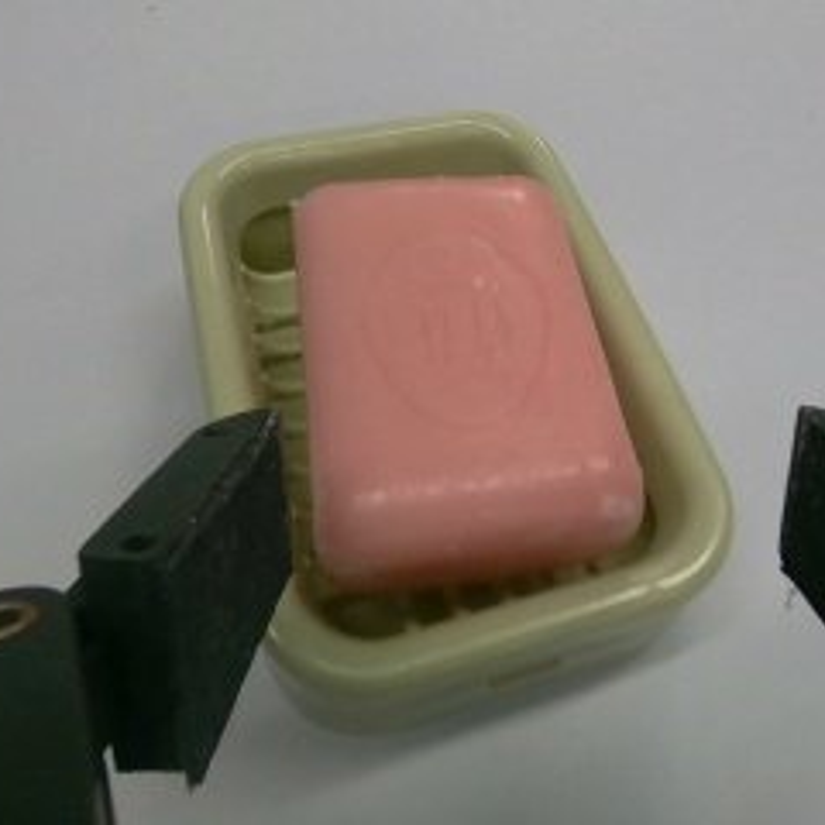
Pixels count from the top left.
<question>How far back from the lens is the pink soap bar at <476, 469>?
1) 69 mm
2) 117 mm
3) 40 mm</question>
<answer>2</answer>
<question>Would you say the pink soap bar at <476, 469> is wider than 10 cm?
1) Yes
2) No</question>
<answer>2</answer>
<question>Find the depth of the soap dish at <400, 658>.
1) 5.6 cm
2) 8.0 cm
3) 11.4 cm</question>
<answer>3</answer>
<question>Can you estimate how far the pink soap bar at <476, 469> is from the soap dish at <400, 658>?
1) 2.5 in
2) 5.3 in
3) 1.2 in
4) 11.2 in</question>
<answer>3</answer>
